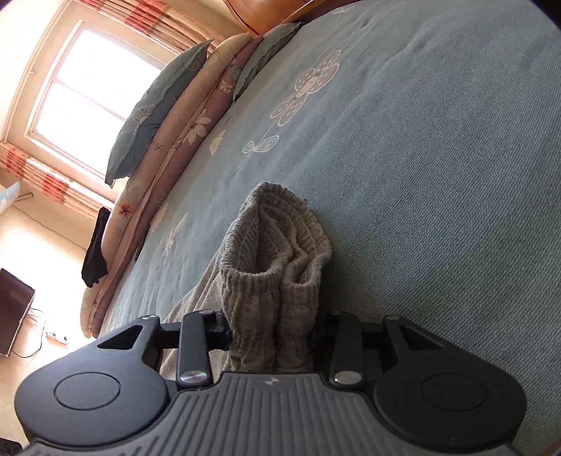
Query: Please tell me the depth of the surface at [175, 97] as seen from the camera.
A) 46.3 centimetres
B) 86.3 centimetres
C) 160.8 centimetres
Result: B) 86.3 centimetres
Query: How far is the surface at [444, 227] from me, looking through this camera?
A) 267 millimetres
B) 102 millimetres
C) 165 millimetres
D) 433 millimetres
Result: B) 102 millimetres
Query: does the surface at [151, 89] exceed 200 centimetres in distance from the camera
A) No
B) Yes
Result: A) No
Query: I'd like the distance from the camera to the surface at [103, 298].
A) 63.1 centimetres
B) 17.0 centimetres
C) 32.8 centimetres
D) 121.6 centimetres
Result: D) 121.6 centimetres
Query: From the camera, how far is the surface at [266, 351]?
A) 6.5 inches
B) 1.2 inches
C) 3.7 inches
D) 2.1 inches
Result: C) 3.7 inches
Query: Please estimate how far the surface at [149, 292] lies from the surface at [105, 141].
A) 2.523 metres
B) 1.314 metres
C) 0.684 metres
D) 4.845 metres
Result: A) 2.523 metres
